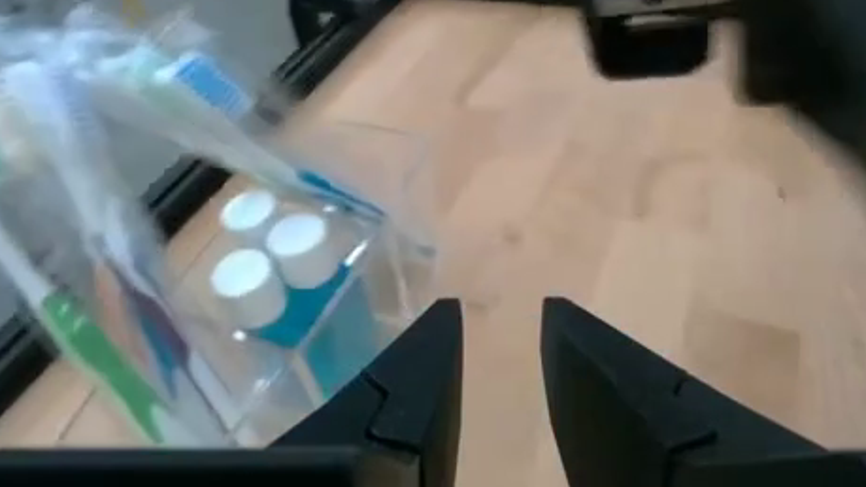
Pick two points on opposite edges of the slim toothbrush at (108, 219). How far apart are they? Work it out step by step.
Real size ~ 12.9 cm
Endpoints: (8, 66), (239, 418)
Size in the image = sqrt((239 - 8)**2 + (418 - 66)**2) = 421 px
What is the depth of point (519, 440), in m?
0.26
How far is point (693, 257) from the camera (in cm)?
31.4
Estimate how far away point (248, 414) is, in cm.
21.0
